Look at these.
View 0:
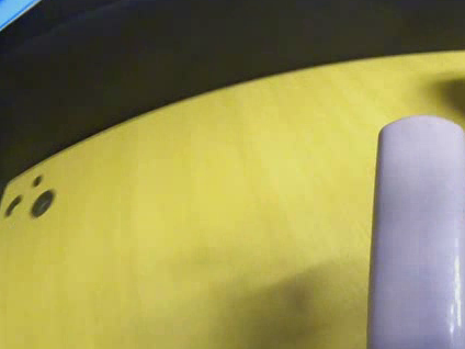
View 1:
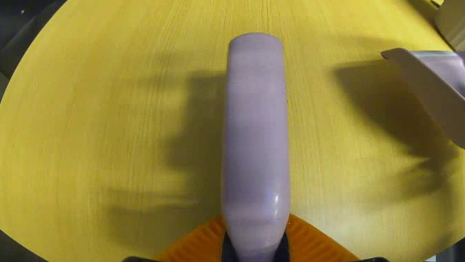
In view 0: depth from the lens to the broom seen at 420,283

Depth: 9.2 cm.

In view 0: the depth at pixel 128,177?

Roughly 44.1 cm.

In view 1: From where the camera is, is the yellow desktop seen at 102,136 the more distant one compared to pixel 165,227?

Yes

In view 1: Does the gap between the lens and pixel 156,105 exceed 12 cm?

Yes

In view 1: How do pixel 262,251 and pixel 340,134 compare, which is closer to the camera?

Pixel 262,251 is the nearer one.

